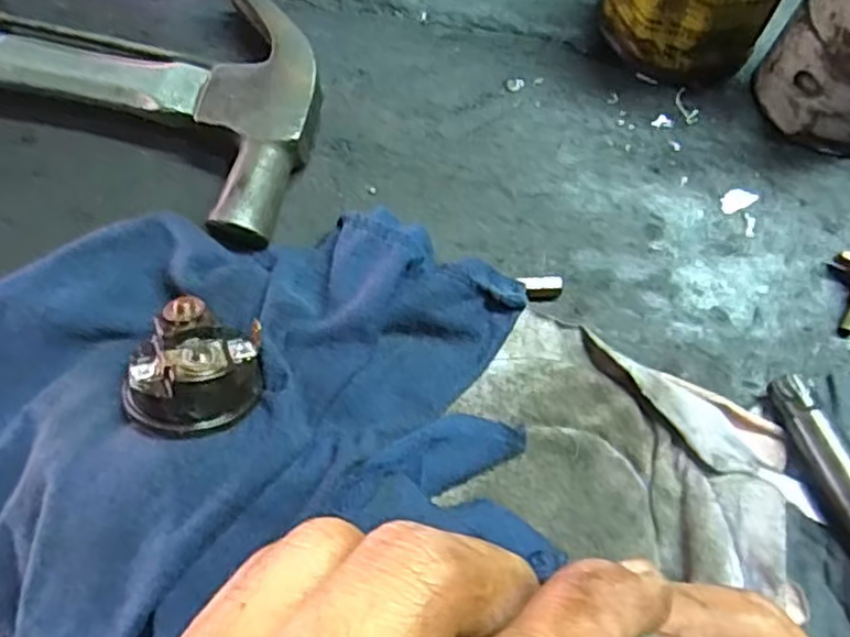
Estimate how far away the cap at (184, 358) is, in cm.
25.6
